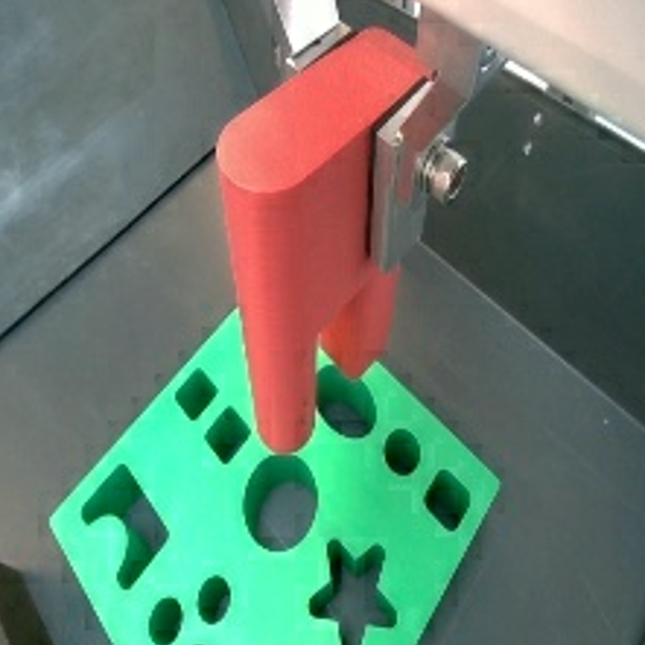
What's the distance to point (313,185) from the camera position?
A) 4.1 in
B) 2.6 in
A)
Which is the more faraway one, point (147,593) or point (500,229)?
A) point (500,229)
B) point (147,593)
A)
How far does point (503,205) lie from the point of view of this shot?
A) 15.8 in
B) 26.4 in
A)
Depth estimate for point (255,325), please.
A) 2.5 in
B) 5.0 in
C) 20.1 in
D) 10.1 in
B)
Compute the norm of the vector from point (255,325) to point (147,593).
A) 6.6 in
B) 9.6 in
B)
